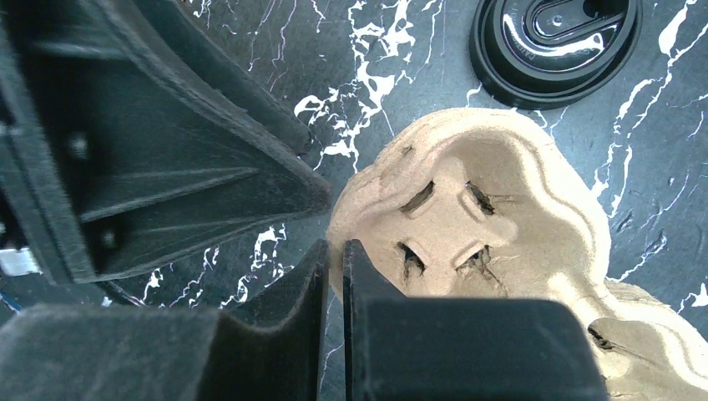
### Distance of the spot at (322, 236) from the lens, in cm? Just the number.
26

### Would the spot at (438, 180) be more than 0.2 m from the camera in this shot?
no

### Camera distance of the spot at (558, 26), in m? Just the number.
0.20

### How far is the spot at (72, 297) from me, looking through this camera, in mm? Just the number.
321

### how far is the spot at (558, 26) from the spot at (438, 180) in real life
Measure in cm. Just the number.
12

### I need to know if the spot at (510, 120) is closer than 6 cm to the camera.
no

